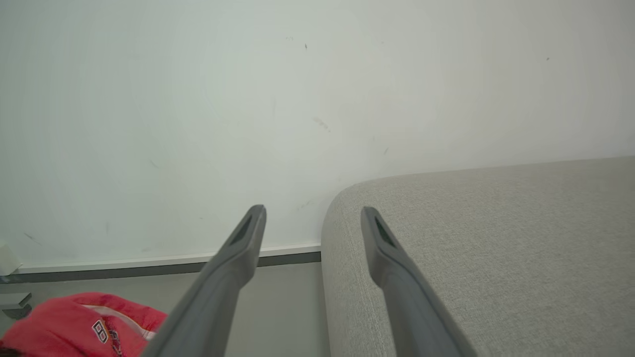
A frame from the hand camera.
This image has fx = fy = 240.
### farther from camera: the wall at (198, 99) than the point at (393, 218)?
yes

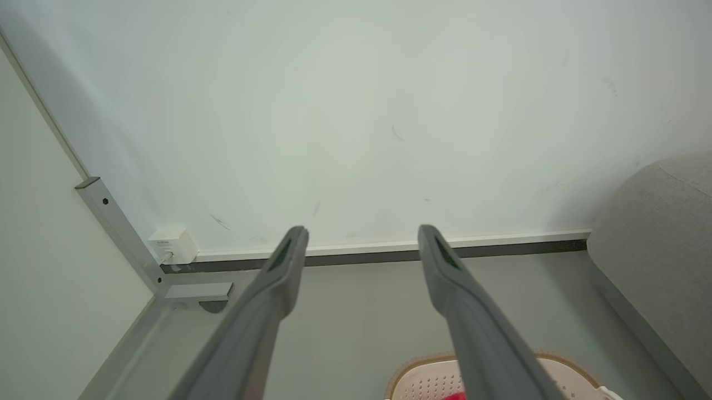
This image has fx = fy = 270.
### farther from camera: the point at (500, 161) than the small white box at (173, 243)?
no

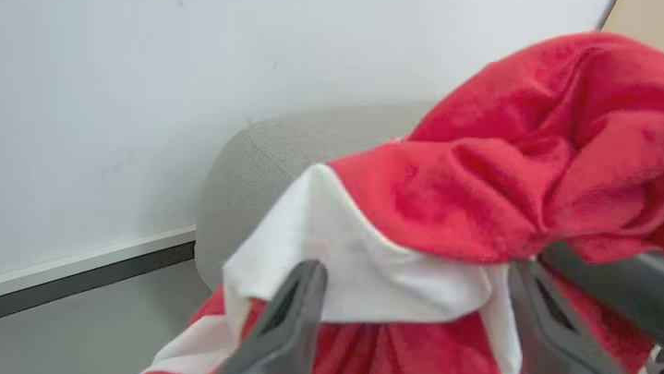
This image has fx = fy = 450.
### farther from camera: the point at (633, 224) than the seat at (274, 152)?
no

